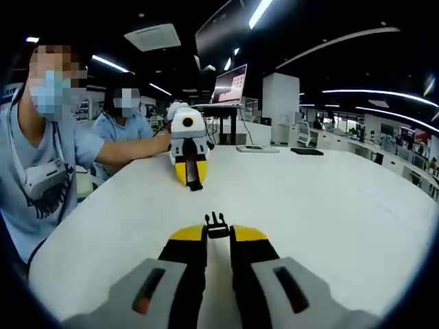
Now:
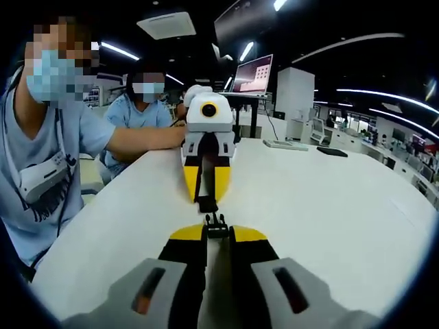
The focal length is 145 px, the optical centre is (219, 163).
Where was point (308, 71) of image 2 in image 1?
[292, 75]
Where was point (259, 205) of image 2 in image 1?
[212, 197]
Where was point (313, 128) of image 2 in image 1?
[300, 131]
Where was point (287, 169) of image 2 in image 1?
[249, 169]
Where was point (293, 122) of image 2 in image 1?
[280, 127]
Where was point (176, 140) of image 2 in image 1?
[156, 151]
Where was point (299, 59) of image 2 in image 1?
[283, 64]
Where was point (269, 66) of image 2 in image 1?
[243, 75]
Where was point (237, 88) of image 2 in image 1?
[216, 98]
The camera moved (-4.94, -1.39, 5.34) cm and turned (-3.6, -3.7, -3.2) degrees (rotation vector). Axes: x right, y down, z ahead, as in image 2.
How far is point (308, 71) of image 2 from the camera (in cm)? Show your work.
Same point in image 1: (292, 75)
Lens distortion: too large to triangulate
Estimated depth ≈ 360.7 cm
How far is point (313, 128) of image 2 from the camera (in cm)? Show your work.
Same point in image 1: (300, 131)
Lens distortion: too large to triangulate
Estimated depth ≈ 296.4 cm
